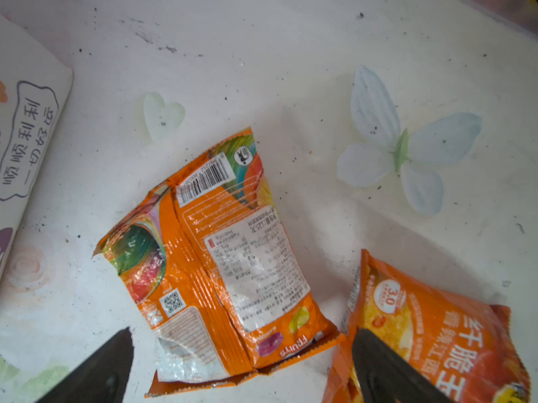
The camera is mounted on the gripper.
To widen the gap between the fruit-printed orange packet at (198, 251) and the lettered orange packet at (447, 332) by nudging only the lettered orange packet at (447, 332), which side of the lettered orange packet at (447, 332) do you touch, left or right, in the camera's view?
left
Were the photo printed and hung upside down on a wall, which of the fruit-printed orange packet at (198, 251) or the lettered orange packet at (447, 332) would be seen nearer the ceiling?
the lettered orange packet
If a grasp were aimed at the exact centre of this view, on which side of the lettered orange packet at (447, 332) would the gripper close, left or right?
left
